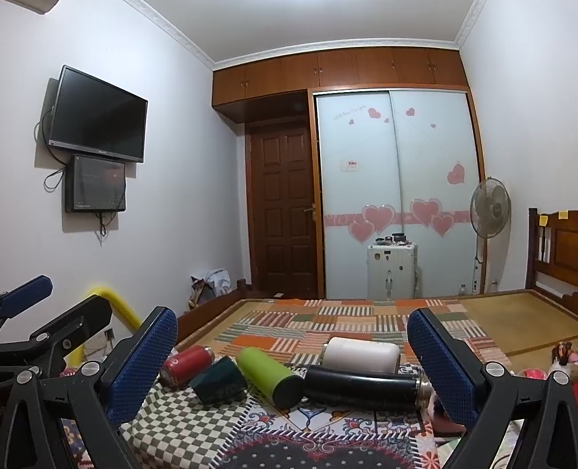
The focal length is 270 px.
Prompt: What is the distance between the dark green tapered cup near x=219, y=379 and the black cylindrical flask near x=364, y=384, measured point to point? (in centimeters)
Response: ~23 cm

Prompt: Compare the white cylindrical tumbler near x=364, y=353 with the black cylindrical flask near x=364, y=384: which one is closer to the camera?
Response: The black cylindrical flask

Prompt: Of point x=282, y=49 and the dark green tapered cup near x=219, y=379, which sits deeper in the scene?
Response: Point x=282, y=49

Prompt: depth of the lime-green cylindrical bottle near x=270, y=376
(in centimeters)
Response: ~41 cm

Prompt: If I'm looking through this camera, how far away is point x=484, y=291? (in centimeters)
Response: ~192 cm

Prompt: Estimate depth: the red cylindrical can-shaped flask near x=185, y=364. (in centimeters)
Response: ~46 cm

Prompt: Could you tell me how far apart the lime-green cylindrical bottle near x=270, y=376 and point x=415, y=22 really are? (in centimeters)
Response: ~270 cm

